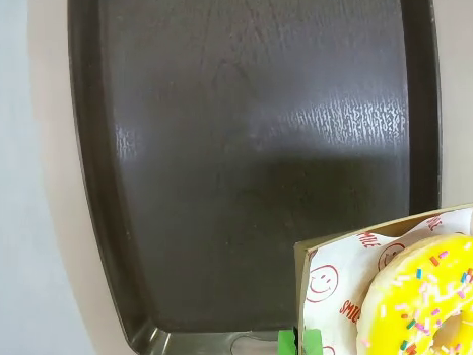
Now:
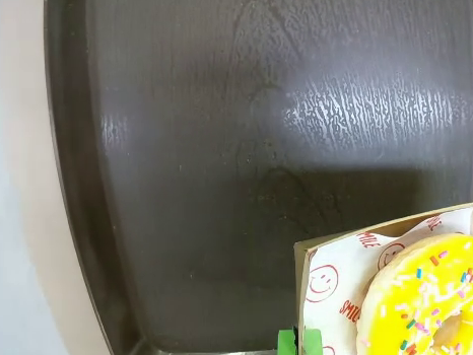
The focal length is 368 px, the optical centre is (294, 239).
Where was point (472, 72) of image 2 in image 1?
[405, 105]
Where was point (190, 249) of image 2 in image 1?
[185, 248]
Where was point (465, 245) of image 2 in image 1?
moved
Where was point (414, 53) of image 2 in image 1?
[354, 93]
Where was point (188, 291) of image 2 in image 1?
[184, 281]
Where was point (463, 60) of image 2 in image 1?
[396, 95]
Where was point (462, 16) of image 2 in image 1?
[396, 59]
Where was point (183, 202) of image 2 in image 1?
[179, 212]
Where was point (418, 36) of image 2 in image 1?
[357, 79]
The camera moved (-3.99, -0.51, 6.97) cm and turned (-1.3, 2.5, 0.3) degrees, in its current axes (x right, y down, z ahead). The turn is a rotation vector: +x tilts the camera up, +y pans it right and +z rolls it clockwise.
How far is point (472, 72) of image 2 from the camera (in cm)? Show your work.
Same point in image 1: (405, 105)
Lens distortion: too large to triangulate
Estimated depth ≈ 20.3 cm
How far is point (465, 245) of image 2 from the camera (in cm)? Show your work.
Same point in image 1: it moved, so can't triangulate
Estimated depth ≈ 16.1 cm
